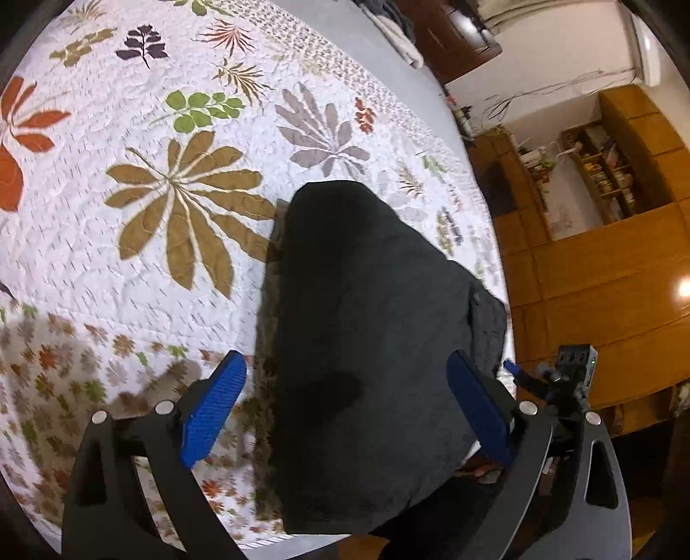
Query: Which has more distance from the camera: the pants seen at (363, 344) or pixel (515, 415)?
Result: the pants seen at (363, 344)
Query: Is the bed seen at (130, 266) at a shallower depth than the big brown leaf seen at (180, 244)? Reply YES or NO.
Result: YES
Query: Which is closest to the camera between pixel (123, 205) and pixel (158, 145)?
Result: pixel (123, 205)
Query: Estimate the depth separation of pixel (460, 96) relative to pixel (297, 362).
Result: 1409 mm
Query: What's the z-distance of pixel (162, 248) from the camera?
Result: 144 mm
Query: dist the bed seen at (130, 266) to pixel (460, 96)?
Result: 2314 mm
Query: what is distance of pixel (183, 269) to the camera
Result: 155 mm
Query: How far from the big brown leaf seen at (180, 244) is pixel (515, 415)?
Result: 202 mm
